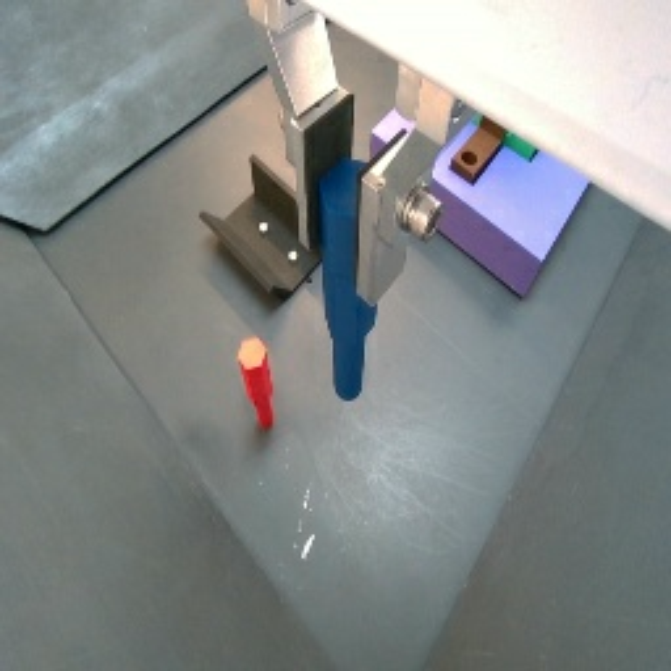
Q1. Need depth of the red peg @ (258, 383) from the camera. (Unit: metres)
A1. 0.336

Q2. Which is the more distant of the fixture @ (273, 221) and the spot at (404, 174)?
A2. fixture @ (273, 221)

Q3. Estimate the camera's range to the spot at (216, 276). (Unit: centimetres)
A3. 48.0

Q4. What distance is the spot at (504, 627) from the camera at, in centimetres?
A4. 30.0

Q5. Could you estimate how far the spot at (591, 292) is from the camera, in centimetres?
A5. 47.9

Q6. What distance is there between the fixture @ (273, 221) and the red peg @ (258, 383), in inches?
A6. 8.6

